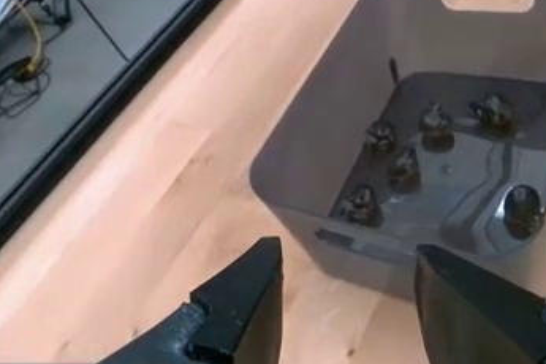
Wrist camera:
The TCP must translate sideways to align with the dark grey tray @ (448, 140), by 91 mm to the right.
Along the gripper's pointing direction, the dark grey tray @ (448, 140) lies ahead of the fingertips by 229 mm.
